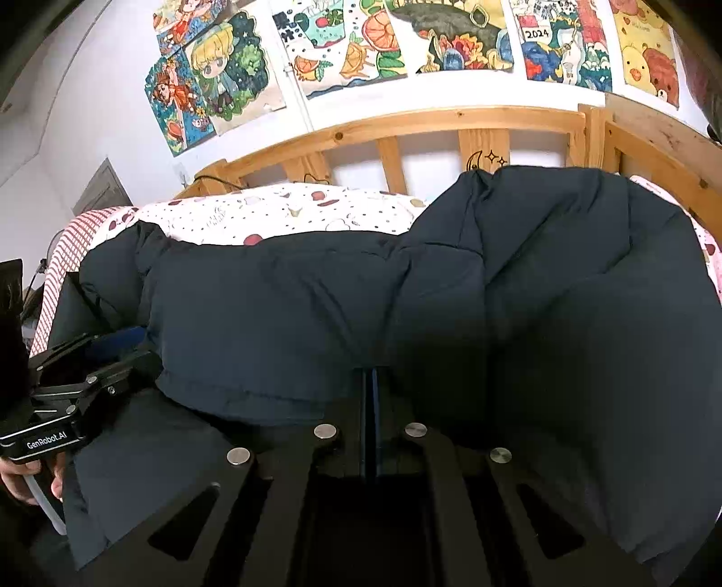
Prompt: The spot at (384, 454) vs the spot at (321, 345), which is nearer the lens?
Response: spot at (384, 454)

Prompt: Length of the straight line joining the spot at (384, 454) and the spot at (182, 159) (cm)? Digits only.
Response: 105.5

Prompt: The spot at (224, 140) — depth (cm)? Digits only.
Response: 65.3

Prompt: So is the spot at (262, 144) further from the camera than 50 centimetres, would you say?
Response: Yes.

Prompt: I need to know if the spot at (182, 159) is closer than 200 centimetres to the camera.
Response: Yes.

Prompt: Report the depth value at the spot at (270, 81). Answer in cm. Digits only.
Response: 51.0

